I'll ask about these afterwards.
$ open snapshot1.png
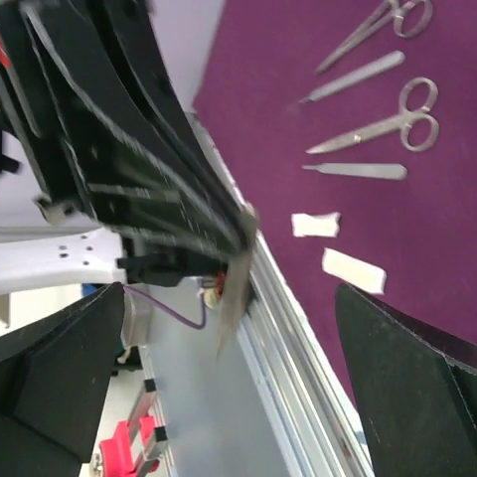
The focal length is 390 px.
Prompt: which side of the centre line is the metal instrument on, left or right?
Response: right

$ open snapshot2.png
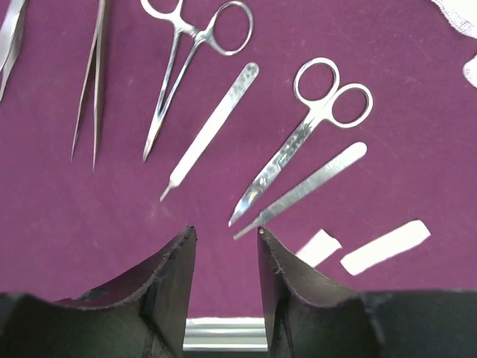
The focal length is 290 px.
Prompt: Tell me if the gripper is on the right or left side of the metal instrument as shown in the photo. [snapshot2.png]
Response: left

